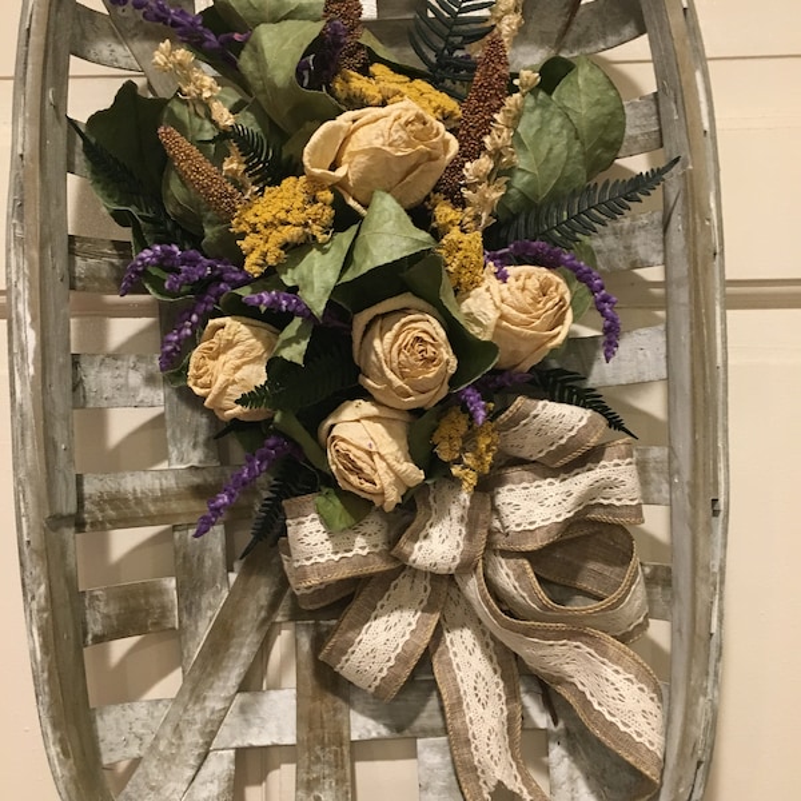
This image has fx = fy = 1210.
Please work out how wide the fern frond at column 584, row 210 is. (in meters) 0.020 m
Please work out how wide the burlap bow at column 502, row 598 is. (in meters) 0.183 m
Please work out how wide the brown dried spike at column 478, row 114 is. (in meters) 0.013 m
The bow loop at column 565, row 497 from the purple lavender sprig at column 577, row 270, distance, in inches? 4.0 in
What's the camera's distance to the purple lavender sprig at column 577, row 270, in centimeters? 53.2 cm
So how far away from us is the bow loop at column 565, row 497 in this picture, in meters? 0.546 m
